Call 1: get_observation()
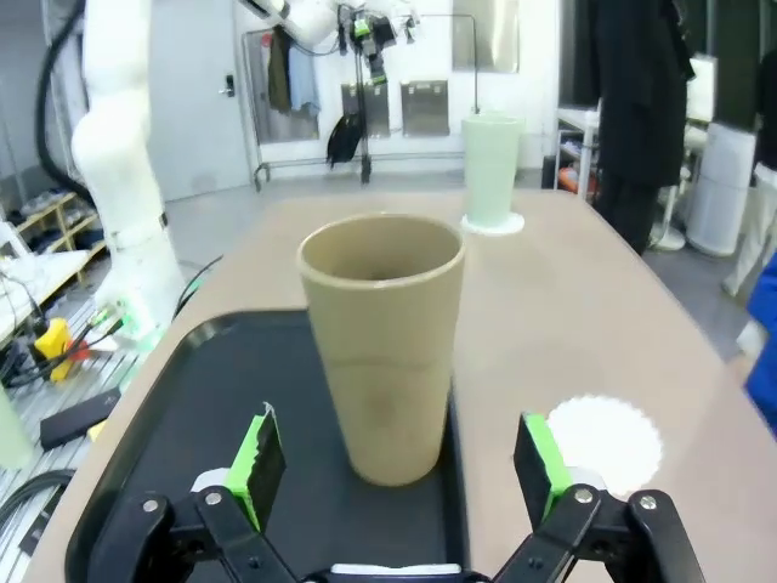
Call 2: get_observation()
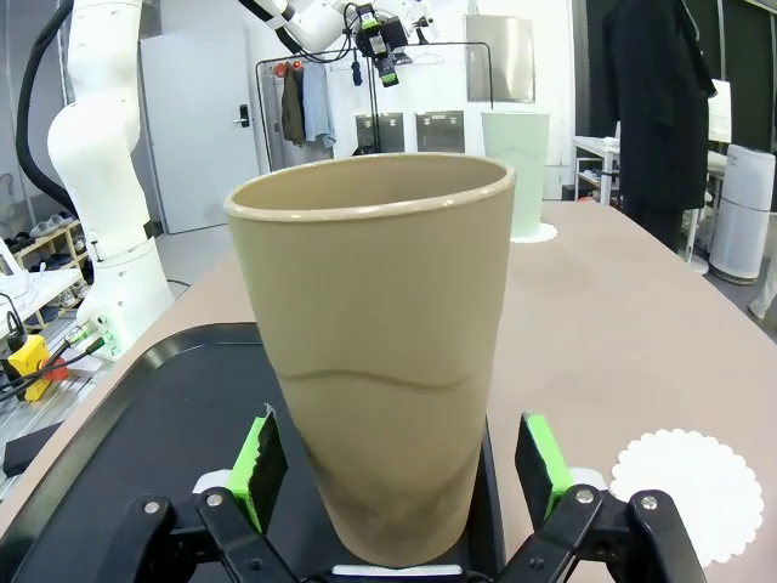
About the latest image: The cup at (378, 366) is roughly seven centimetres across.
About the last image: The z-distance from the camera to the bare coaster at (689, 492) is eighteen centimetres.
